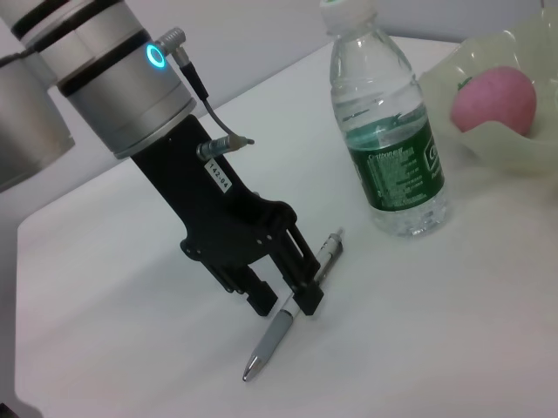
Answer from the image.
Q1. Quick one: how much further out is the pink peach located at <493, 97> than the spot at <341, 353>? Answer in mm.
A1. Approx. 80 mm.

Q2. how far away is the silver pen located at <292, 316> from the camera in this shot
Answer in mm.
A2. Approx. 368 mm.

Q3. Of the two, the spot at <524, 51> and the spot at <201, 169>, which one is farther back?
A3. The spot at <524, 51>.

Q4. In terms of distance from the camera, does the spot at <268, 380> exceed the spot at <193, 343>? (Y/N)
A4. N.

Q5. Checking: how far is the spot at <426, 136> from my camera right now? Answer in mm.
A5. Approx. 361 mm.

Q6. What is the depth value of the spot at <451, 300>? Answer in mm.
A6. Approx. 333 mm.

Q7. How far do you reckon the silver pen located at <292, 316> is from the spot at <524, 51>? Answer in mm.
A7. Approx. 335 mm.

